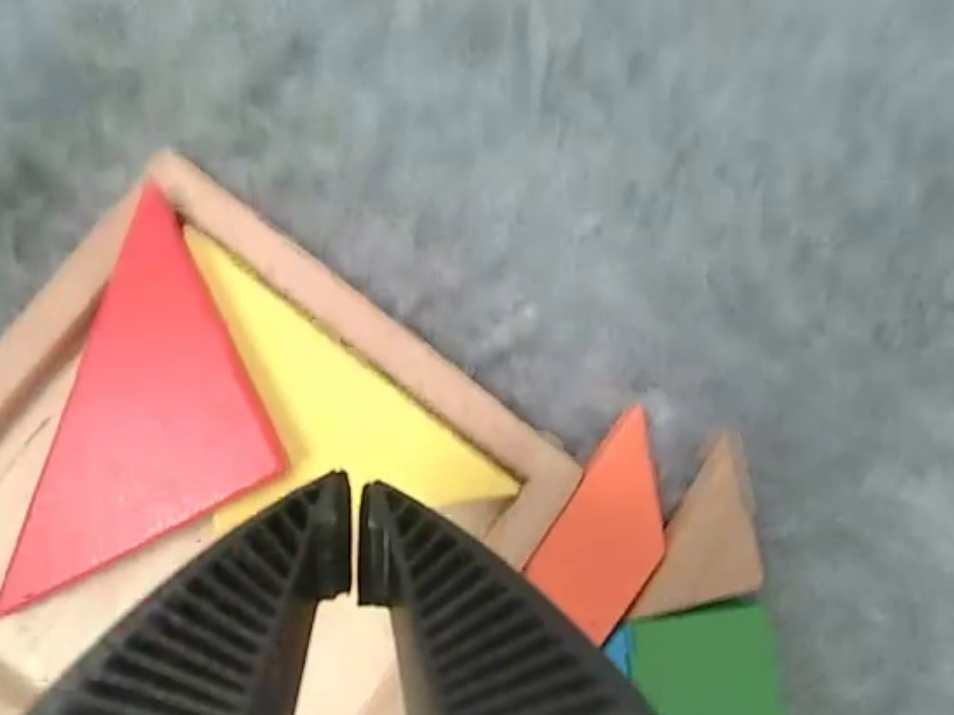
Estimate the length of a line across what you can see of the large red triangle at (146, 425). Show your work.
Real size ≈ 4.9 cm
Endpoints: (68, 399), (281, 471)
Apparent size = √((281 - 68)² + (471 - 399)²) = 225 px
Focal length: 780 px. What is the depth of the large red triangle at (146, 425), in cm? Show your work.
Distance = focal length × real size / apparent size = 780 × 4.9 / 225 = 17.0 cm
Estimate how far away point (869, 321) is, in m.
0.205
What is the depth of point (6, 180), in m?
0.200
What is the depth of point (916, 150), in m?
0.213
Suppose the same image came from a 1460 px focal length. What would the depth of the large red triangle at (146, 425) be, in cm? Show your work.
Distance = focal length × real size / apparent size = 1460 × 4.9 / 225 = 31.8 cm
